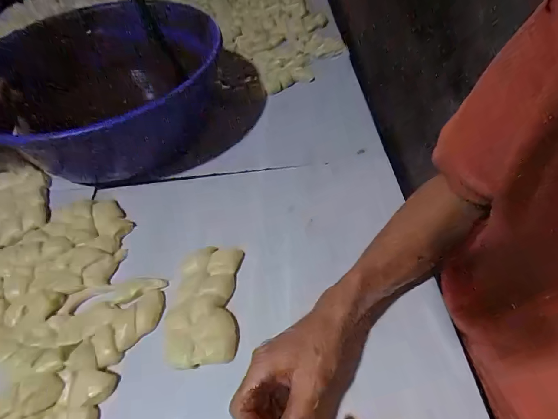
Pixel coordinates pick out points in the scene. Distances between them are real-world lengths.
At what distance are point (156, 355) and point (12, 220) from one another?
0.37m

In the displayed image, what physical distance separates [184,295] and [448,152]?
355 mm

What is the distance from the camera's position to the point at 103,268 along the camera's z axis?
0.47 meters

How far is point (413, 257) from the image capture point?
36.4cm

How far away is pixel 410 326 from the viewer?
1.301 feet

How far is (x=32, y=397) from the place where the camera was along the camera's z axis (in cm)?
35.9

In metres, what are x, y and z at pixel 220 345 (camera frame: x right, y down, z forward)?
(-0.067, 0.155, 0.386)

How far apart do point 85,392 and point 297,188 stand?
409 mm

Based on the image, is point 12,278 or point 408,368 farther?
point 12,278

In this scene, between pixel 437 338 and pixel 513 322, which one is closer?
pixel 513 322

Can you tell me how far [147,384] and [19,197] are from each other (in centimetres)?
42.3

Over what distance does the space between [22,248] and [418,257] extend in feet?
1.75

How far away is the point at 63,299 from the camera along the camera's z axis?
435 mm

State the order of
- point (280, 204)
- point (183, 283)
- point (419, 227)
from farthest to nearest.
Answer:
point (280, 204) → point (183, 283) → point (419, 227)

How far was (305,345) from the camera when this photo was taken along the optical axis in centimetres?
29.9

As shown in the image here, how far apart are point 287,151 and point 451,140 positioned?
46.7 centimetres

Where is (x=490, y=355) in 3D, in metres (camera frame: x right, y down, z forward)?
(0.211, 0.145, 0.337)

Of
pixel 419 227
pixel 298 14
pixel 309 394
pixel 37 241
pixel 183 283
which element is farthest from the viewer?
pixel 298 14

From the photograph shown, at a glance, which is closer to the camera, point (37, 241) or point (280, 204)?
point (37, 241)

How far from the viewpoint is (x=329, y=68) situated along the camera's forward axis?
75.8cm

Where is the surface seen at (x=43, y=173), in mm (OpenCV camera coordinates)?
(-407, -62, 584)

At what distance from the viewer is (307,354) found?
0.961ft

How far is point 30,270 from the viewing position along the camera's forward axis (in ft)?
1.53
